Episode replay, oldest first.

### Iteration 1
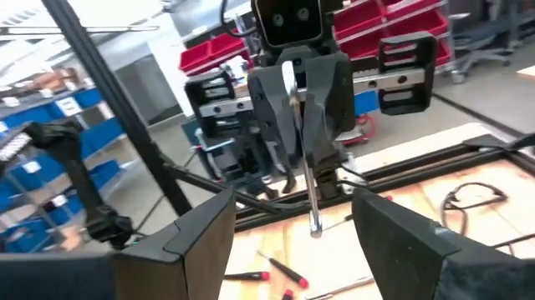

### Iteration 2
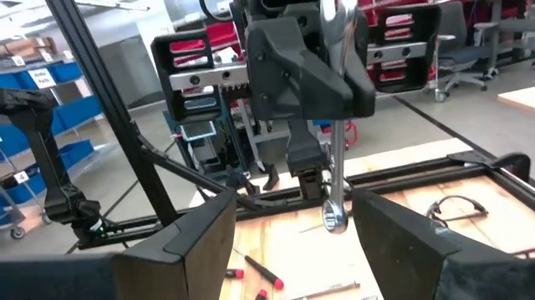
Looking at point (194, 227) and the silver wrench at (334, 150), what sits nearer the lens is point (194, 227).
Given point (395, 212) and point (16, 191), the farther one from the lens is point (16, 191).
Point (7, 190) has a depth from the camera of two hundred seventy-two centimetres.
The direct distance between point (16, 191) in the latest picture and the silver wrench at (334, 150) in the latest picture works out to three hundred seventy-eight centimetres.
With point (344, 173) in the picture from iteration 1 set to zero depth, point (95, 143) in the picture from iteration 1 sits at two hundred ninety-six centimetres.
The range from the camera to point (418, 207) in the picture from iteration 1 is fifty-three centimetres.
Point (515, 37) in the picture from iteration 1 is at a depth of three hundred two centimetres.
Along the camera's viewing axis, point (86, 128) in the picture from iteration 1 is three hundred fifty-seven centimetres out.
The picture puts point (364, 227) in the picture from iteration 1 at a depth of nine centimetres.
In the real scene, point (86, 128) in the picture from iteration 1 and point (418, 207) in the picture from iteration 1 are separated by four hundred eleven centimetres, point to point.
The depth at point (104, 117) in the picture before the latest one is three hundred eighty-eight centimetres.
